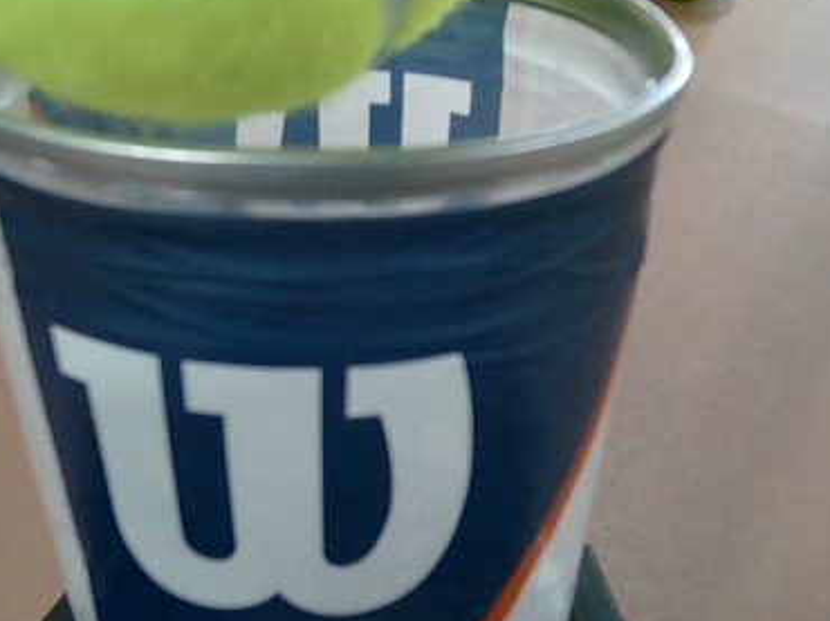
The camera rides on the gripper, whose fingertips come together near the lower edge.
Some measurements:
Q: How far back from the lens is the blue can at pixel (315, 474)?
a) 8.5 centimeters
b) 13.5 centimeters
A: a) 8.5 centimeters
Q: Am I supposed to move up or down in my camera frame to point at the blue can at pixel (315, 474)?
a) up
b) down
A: a) up
